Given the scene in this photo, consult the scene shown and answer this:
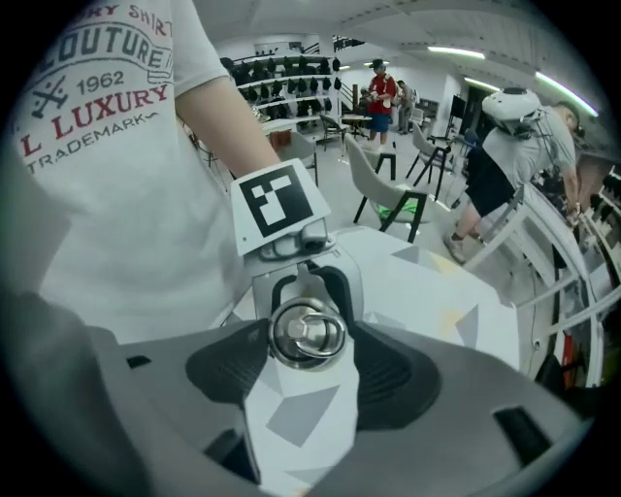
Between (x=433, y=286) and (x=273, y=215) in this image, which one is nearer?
(x=273, y=215)

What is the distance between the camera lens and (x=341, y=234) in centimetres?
32.4

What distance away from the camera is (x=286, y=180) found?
0.117m

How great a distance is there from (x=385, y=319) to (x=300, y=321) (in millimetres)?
172

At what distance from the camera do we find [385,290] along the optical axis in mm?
235

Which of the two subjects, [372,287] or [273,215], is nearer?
[273,215]

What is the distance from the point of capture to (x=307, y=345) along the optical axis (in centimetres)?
8.5

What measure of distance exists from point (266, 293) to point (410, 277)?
9.86 inches

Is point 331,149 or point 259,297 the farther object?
point 331,149

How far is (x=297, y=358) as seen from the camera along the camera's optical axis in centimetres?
8.3

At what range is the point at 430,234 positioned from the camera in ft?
3.851

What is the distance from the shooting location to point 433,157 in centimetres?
106.8

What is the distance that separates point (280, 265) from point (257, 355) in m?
0.083

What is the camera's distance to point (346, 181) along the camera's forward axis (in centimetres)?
180.1

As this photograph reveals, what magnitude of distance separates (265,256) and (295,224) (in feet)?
0.147

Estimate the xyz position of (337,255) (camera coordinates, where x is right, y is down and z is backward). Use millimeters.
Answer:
(25, 6, -150)

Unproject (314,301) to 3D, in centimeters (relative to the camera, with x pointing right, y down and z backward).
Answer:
(0.1, 3.8, -10.4)
